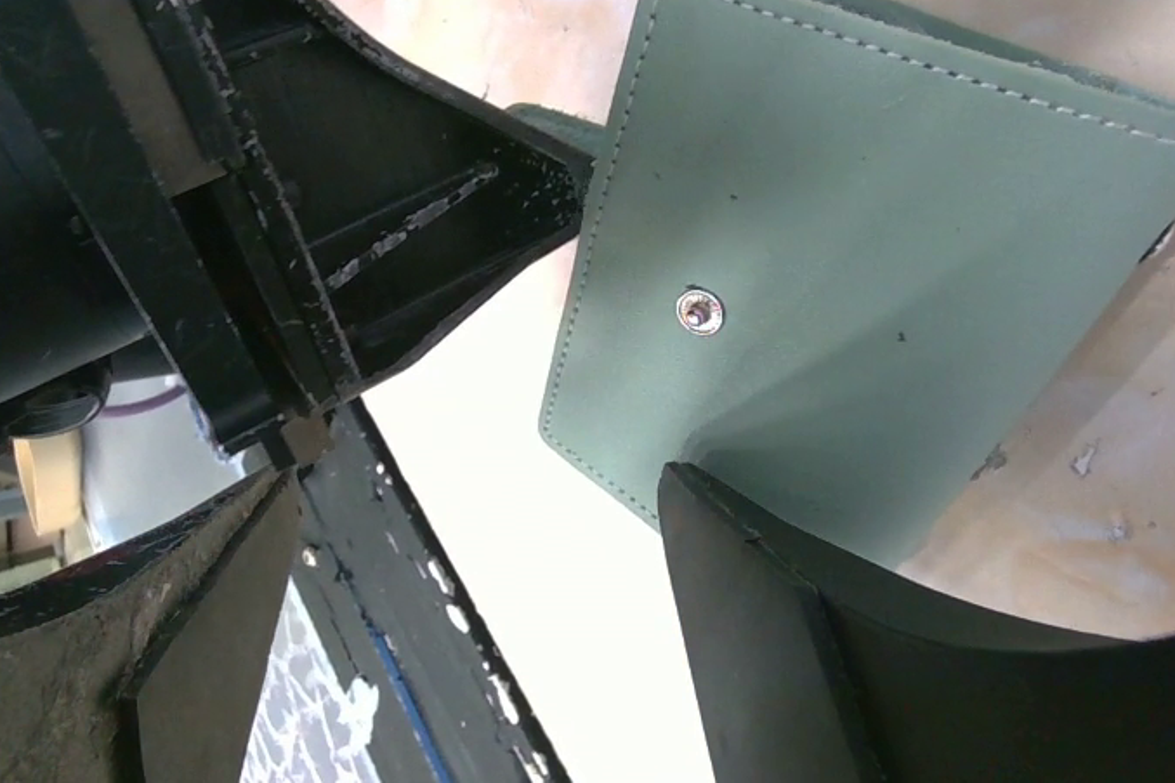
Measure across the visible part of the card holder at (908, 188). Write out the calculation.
Actual size ≈ 7.8 cm
Opposite edges: (588, 196), (1059, 363)
Apparent size = √((1059 - 588)² + (363 - 196)²) = 500 px
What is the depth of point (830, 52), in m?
0.105
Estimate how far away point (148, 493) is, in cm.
57.9
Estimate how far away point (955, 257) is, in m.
0.105
